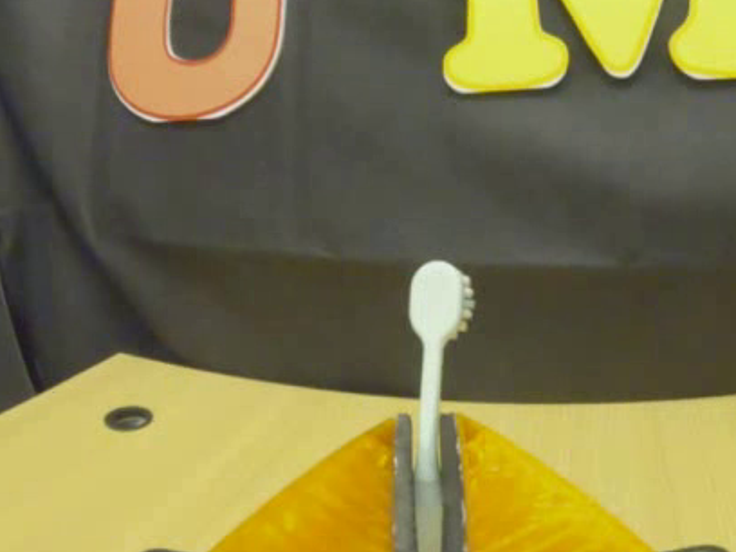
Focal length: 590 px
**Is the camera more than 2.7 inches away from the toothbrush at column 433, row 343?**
yes

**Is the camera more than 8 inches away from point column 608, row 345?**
yes

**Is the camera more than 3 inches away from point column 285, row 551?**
yes

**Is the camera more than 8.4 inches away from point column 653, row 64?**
yes

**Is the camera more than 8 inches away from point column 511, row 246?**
yes

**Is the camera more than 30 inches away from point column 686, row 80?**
no

